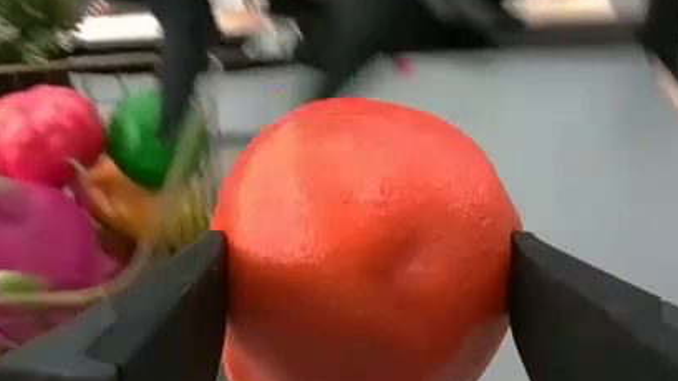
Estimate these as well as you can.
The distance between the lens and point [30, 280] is 26.0 centimetres.
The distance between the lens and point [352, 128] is 10.4 centimetres.
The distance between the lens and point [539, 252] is 9.7 centimetres.
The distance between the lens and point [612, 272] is 36.8 centimetres.
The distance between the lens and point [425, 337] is 9.6 centimetres.
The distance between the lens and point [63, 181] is 32.8 centimetres.
